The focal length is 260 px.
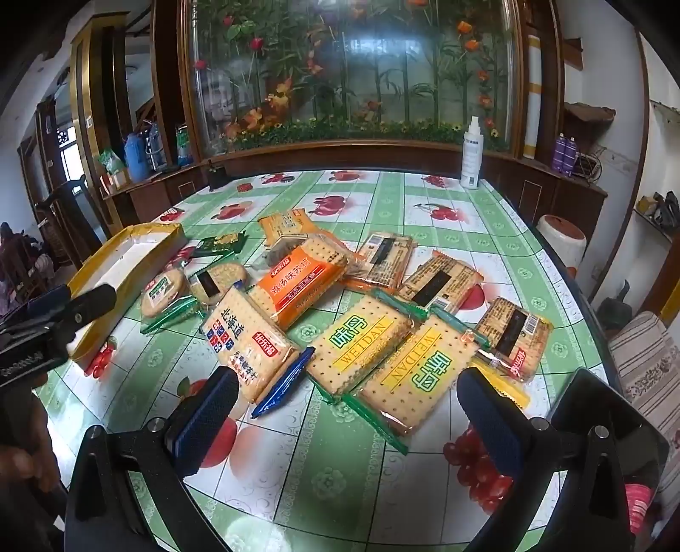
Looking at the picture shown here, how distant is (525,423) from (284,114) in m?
1.442

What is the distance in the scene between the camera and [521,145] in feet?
3.101

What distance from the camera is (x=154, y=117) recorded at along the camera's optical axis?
1103 mm

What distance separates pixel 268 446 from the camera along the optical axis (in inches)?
6.00

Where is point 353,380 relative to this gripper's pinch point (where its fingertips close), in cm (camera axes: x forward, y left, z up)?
(4.6, -0.3, -2.5)

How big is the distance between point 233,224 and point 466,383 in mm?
440

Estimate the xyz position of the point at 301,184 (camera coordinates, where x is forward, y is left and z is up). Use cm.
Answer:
(55.2, 10.4, 24.4)

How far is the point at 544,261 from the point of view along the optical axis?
10.87 inches

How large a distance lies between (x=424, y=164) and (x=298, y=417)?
1262 millimetres

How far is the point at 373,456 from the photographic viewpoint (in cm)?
14.6

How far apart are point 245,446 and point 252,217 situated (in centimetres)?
38.3

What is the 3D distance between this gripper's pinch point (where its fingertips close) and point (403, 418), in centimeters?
5.9

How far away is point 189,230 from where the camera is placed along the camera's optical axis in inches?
16.75

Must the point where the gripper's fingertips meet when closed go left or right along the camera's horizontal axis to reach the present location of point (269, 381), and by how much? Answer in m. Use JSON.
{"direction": "left", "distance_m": 0.055}

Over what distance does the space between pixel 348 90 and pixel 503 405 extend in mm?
1380

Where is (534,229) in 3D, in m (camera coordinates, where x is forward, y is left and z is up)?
(0.333, -0.302, 0.101)

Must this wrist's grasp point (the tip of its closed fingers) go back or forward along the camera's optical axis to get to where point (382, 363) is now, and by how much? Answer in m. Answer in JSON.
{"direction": "forward", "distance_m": 0.058}

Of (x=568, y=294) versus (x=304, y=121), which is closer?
(x=568, y=294)

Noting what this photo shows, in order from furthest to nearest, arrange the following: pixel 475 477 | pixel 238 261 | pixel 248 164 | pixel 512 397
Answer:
pixel 248 164 → pixel 238 261 → pixel 512 397 → pixel 475 477

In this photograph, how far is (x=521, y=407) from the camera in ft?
0.498

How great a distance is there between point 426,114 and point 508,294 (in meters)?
1.190

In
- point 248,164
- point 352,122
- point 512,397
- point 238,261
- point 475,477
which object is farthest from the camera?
point 248,164

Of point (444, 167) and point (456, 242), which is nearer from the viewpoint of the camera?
point (456, 242)

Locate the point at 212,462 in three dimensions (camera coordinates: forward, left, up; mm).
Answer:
(138, 95, -120)

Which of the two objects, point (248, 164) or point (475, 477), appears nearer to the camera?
point (475, 477)

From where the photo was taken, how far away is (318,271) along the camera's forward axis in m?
0.228

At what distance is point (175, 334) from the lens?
23.2 centimetres
